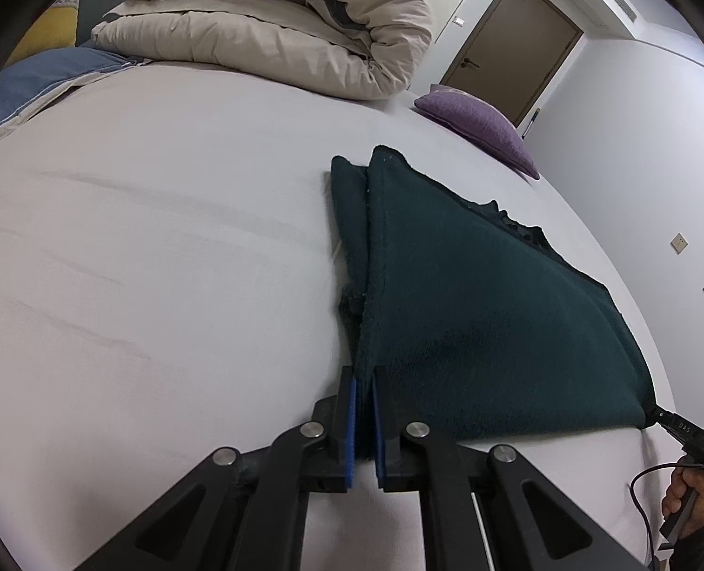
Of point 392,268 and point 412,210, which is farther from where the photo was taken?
point 412,210

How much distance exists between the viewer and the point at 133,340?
0.10 metres

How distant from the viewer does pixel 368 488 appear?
9.8cm

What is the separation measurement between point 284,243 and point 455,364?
12.3 centimetres

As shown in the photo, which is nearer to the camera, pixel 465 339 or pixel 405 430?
pixel 405 430

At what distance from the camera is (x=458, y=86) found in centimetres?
223.5

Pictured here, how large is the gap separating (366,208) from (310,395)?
13.7cm

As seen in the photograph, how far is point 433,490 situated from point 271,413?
0.08m

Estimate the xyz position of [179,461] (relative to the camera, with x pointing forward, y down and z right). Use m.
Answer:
(0.078, 0.066, -0.066)

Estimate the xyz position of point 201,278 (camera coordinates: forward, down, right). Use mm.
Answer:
(133, -5, -78)

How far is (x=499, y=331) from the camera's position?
0.17 m

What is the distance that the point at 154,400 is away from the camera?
88 mm

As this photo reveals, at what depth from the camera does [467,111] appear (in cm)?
66.3

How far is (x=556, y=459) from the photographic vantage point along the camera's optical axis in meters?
0.14

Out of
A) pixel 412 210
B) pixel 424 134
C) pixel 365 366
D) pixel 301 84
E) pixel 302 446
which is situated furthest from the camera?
pixel 424 134

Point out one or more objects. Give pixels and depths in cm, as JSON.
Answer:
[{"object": "dark green knit garment", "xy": [476, 313], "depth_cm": 17.1}, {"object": "bed", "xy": [174, 258], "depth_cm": 13.3}]

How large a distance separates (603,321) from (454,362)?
29.7cm

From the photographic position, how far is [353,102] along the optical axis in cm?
48.3
